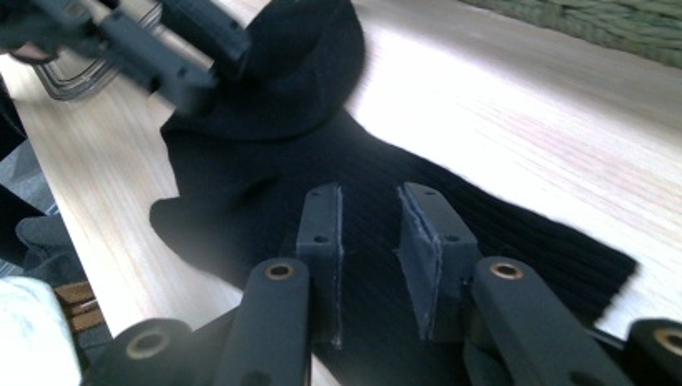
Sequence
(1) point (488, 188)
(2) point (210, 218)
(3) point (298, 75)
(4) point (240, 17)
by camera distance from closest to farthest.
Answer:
(1) point (488, 188) < (2) point (210, 218) < (3) point (298, 75) < (4) point (240, 17)

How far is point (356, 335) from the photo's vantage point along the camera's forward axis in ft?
0.304

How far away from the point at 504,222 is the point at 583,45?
0.081 metres

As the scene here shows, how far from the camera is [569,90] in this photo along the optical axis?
124 millimetres

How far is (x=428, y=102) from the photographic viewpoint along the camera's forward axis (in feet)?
0.462

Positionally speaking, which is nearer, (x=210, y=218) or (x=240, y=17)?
(x=210, y=218)

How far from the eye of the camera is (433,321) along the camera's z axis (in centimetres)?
7.3

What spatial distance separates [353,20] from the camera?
16.8 cm

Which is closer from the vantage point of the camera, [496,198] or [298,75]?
[496,198]

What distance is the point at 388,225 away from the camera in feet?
0.340

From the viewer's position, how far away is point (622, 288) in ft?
0.311

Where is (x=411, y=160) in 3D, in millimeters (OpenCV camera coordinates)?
(24, -11, 123)

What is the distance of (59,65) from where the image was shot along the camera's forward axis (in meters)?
0.250

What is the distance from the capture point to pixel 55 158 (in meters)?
0.208

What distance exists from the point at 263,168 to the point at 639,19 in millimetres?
135

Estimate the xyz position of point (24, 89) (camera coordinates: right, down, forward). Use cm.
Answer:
(-23.2, -7.6, 26.1)

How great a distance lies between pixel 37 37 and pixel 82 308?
0.183 m

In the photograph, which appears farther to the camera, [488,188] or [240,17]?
[240,17]

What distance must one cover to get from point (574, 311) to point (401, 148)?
0.237 ft

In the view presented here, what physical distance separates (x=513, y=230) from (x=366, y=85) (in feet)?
0.289

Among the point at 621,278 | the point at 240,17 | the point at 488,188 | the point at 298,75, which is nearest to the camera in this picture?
the point at 621,278

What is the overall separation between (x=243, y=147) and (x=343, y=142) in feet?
0.160

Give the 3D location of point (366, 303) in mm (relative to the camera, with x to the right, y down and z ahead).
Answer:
(7, 29, 95)
